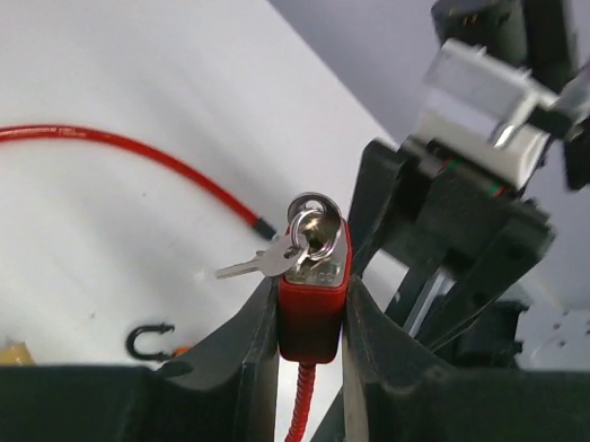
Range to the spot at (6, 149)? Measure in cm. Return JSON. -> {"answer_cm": 40.7}
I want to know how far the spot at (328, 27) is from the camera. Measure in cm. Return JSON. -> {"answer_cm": 69.1}
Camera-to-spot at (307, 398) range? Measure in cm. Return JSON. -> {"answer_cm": 14.2}
